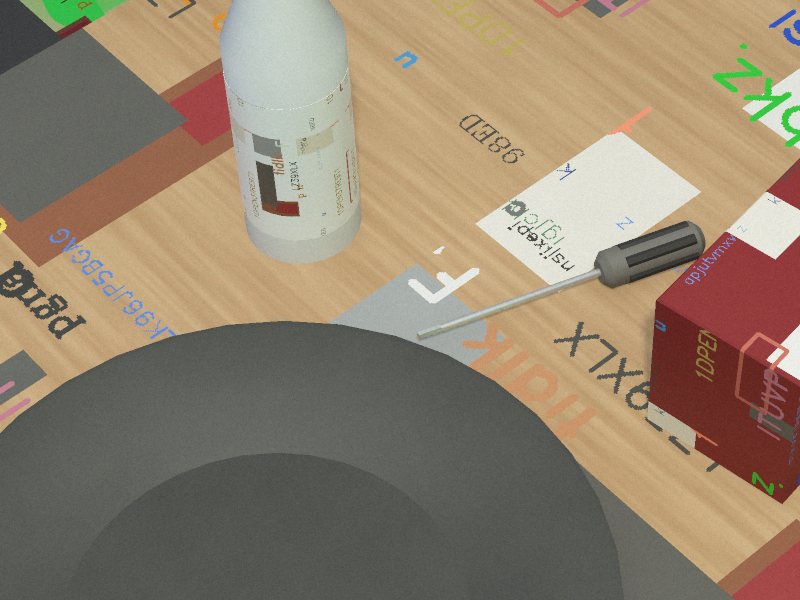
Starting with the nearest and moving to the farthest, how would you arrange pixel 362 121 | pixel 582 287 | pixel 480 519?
pixel 480 519
pixel 582 287
pixel 362 121

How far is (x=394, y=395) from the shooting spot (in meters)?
0.854

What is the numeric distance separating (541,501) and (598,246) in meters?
0.143

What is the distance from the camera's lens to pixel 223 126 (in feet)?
3.189

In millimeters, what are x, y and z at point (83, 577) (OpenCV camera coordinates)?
(-119, 105, 816)

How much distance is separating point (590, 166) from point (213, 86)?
0.585ft

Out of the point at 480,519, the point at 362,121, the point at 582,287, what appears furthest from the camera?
the point at 362,121

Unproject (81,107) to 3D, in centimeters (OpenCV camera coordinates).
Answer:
(-14.5, -8.8, 98.4)

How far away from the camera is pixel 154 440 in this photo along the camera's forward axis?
850mm

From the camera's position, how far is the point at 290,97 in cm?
84.2

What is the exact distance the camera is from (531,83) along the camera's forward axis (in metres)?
0.981

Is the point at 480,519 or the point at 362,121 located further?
the point at 362,121

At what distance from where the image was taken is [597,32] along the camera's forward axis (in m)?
1.001

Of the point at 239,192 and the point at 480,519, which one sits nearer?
the point at 480,519

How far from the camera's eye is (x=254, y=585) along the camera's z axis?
0.810 metres

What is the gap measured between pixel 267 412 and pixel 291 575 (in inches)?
2.92

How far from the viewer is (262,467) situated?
845 millimetres

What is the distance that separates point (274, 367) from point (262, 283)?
0.058m

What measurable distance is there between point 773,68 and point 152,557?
369 millimetres

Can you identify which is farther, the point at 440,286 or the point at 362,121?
the point at 362,121

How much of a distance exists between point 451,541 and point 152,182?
0.234m

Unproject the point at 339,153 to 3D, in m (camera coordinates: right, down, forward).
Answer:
(-0.025, -0.060, 0.879)

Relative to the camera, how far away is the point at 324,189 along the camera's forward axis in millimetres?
887
